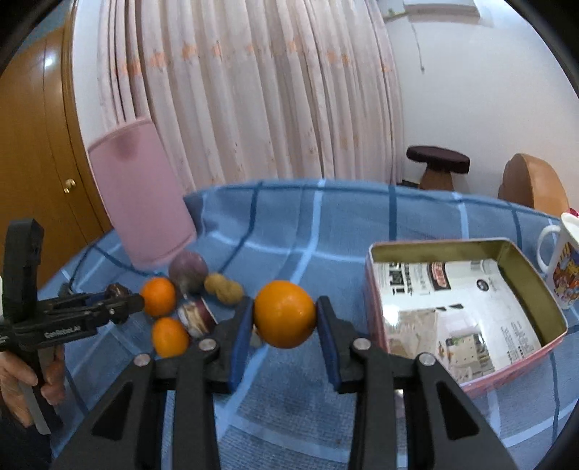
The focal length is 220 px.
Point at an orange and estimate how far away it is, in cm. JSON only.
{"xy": [284, 310], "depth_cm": 10.9}
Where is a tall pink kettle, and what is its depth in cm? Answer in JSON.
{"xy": [141, 195], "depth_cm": 27.0}
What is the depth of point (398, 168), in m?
2.111
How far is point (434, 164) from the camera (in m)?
1.465
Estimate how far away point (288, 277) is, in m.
0.250
